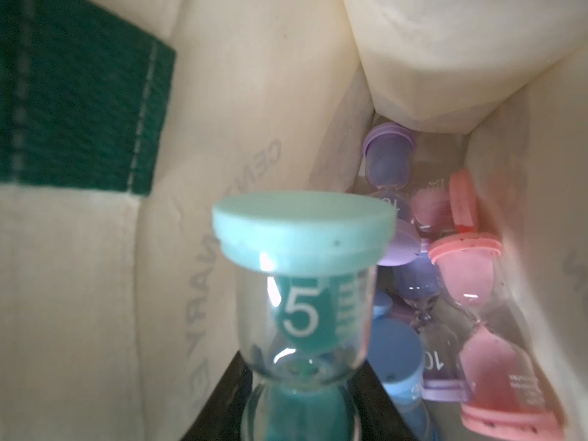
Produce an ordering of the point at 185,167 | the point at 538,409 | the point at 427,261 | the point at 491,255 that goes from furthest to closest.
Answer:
the point at 427,261 → the point at 491,255 → the point at 538,409 → the point at 185,167

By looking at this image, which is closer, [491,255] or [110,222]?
[110,222]

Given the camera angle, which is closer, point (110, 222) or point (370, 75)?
point (110, 222)

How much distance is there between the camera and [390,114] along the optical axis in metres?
0.165

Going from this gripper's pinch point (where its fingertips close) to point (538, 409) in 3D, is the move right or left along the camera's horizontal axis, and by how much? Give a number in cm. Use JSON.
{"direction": "right", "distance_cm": 11.2}

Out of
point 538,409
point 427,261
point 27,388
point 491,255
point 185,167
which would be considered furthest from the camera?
point 427,261

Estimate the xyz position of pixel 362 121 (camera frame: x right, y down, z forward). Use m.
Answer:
(0.054, -0.072, 0.191)

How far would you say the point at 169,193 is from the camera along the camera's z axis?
8.2 centimetres

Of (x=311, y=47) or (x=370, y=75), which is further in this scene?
(x=370, y=75)

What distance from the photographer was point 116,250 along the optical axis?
71 millimetres

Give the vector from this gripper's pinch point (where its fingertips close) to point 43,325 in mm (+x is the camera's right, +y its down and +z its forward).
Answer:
(-61, -29, -37)

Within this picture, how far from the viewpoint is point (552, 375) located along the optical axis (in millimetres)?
110

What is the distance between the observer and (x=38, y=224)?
5.6 centimetres

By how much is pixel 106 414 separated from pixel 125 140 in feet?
0.252

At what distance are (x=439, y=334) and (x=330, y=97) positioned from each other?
0.161 m

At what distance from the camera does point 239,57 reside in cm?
8.0

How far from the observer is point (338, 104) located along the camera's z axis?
147 mm

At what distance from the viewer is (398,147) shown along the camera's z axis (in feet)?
0.620

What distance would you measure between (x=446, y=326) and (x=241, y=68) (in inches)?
7.45

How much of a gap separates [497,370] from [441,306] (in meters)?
0.048

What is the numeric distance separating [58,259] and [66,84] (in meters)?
0.036

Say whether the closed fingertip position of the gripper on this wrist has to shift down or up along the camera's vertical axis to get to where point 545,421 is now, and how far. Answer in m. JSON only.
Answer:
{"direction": "down", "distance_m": 0.036}

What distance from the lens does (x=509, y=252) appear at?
138mm

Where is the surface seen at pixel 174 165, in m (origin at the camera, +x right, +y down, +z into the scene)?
(-0.037, -0.016, 0.080)

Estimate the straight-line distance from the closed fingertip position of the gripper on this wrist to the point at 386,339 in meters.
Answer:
0.081

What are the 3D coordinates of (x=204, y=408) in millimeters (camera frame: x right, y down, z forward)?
(-25, 50, 71)

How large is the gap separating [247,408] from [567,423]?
0.474 ft
